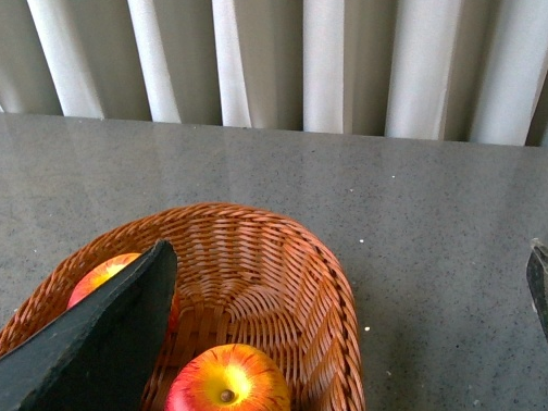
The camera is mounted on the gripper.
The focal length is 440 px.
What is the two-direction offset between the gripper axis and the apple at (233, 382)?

2.0 in to the left / 6.4 in down

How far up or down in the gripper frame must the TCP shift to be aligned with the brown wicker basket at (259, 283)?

8.7 in down

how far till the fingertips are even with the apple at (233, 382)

3.0 in

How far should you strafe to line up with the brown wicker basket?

2.1 in to the left

